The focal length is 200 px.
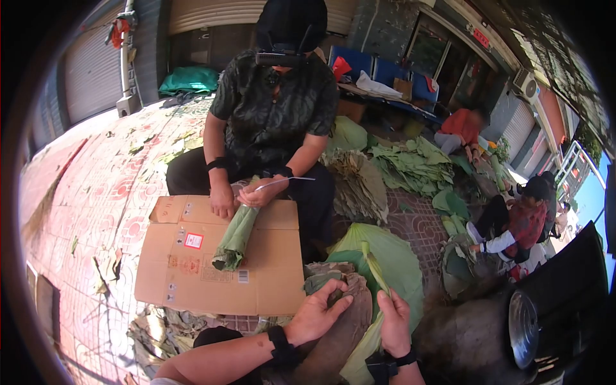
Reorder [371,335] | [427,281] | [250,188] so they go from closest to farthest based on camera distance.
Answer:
[371,335] < [250,188] < [427,281]

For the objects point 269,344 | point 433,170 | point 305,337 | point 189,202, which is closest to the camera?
point 269,344

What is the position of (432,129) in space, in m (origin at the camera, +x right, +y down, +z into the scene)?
(1.175, -0.828, 1.712)

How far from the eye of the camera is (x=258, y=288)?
46.9 centimetres

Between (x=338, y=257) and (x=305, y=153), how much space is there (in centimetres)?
32.1

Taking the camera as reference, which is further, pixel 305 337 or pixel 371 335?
pixel 371 335

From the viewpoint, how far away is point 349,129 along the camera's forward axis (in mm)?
1439

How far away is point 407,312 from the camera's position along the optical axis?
27.0cm

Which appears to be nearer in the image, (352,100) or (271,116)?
(271,116)

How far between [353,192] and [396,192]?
41.7 centimetres

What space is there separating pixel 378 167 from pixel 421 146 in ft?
1.166

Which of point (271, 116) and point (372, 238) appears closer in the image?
point (271, 116)

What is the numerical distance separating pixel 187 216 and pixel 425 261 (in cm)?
111.6

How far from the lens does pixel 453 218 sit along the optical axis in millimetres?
1104

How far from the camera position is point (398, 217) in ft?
3.713

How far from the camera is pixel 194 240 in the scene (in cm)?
48.9

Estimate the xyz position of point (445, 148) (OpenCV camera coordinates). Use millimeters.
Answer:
(1023, -488, 1326)

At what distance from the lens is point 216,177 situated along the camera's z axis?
49.9 centimetres

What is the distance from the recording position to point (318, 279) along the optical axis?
1.413ft

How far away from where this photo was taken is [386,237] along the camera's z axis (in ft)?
2.581

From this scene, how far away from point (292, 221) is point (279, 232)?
0.060m

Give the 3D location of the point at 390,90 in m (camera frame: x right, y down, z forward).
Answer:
(0.610, -1.025, 1.426)

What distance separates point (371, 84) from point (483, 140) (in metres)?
1.483
